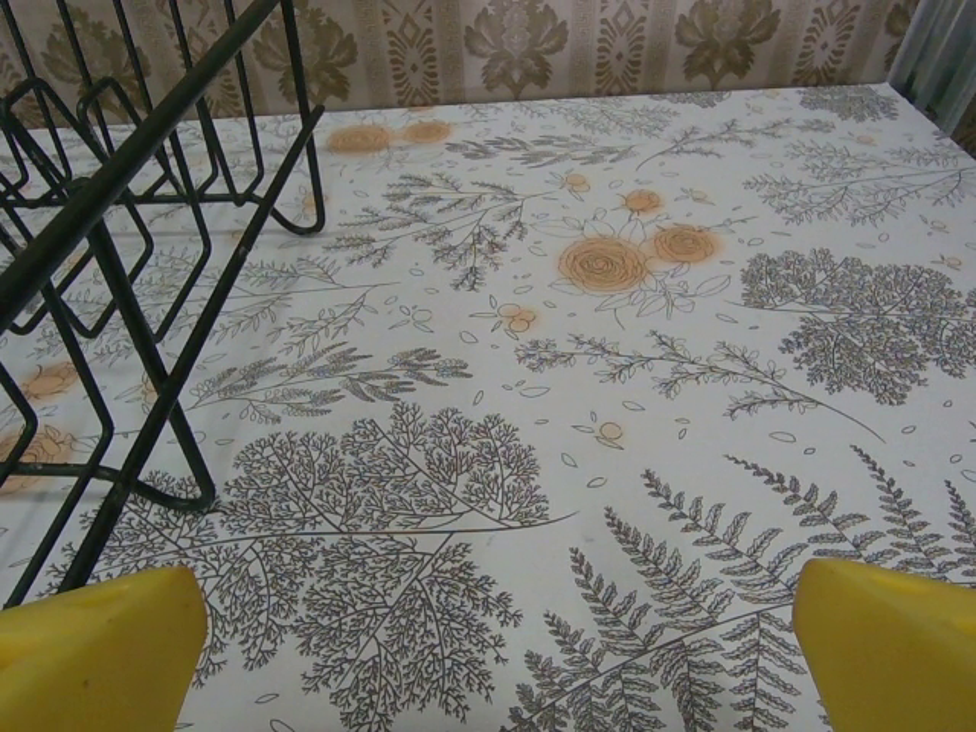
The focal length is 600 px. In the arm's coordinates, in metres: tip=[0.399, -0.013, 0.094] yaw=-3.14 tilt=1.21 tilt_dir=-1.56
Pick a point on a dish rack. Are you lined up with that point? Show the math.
Dish rack: pixel (49, 258)
Going straight down, the gripper lands at: (512, 723)
Error right in the picture ≈ -0.075 m
Error up in the picture ≈ 0.045 m
Picture right, in the arm's axes = (cos(yaw), sin(yaw)) = (cos(-3.14), sin(-3.14)) = (-1.000, -0.002)
Picture up, in the arm's axes = (-sin(yaw), cos(yaw)) = (0.002, -1.000)
Move = error right × picture right + error up × picture up = -0.075 × (-1.000, -0.002) + 0.045 × (0.002, -1.000) = (0.075, -0.045) m
Goal = tip + move = (0.399, -0.013) + (0.075, -0.045) = (0.474, -0.058) m
Length of the move = √(0.075² + (-0.045)²) = 0.087 m
Lined up (within 0.02 m)? 0.087 ≥ 0.02, so no
